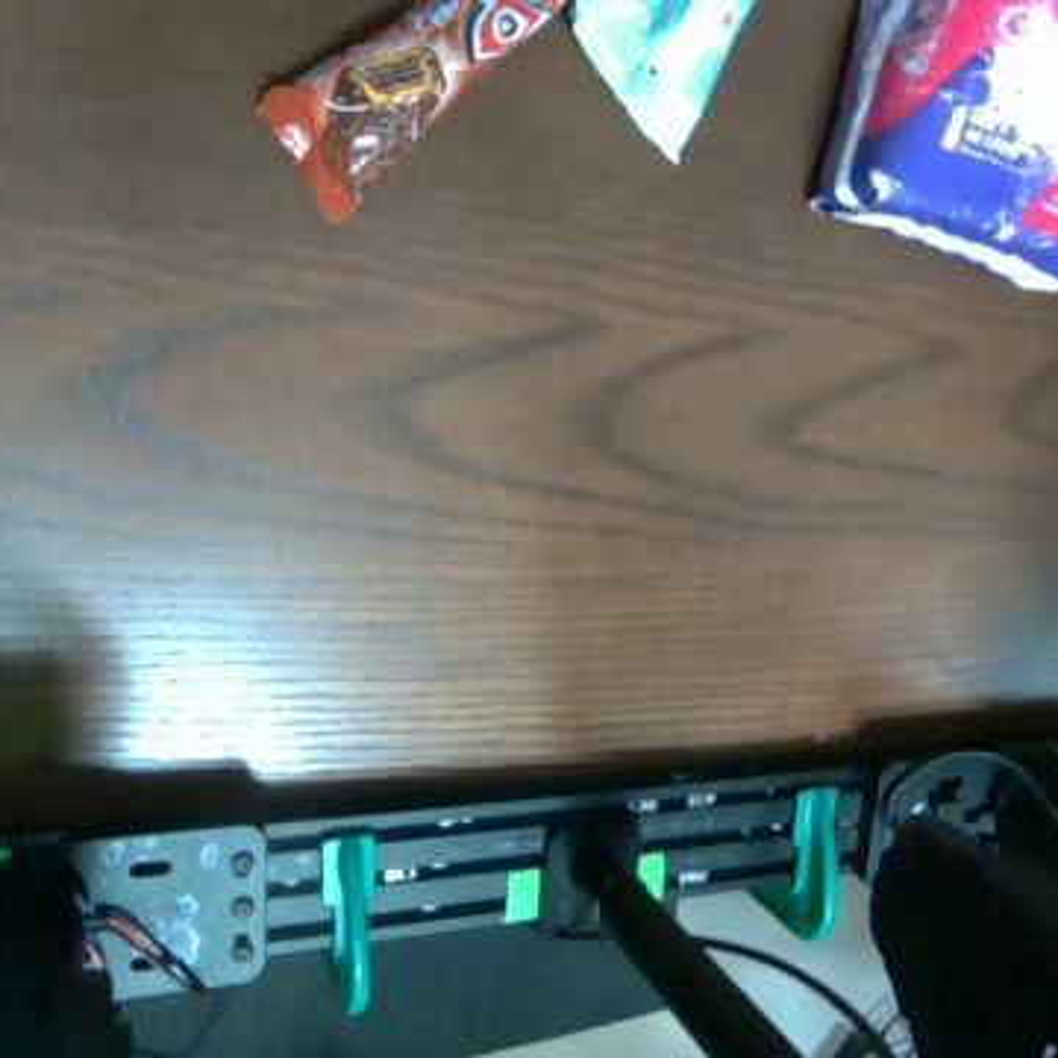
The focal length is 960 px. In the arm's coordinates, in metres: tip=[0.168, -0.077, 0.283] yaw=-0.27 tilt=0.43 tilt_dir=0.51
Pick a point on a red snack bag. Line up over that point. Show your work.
Red snack bag: at (348, 116)
Going straight down, the gripper lands at: (184, 499)
Error right in the image: about 0.060 m
Error up in the image: about 0.142 m
Image right, in the arm's axes = (cos(yaw), sin(yaw)) = (cos(-0.27), sin(-0.27)) = (0.964, -0.267)
Image up, in the arm's axes = (-sin(yaw), cos(yaw)) = (0.267, 0.964)
Move = error right * image right + error up * image up = 0.060 * (0.964, -0.267) + 0.142 * (0.267, 0.964) = (0.096, 0.121) m
Target = tip + move = (0.168, -0.077) + (0.096, 0.121) = (0.264, 0.044) m
Length of the move = sqrt(0.096^2 + 0.121^2) = 0.154 m
Already lined up (within 0.02 m)? 0.154 >= 0.02, so no
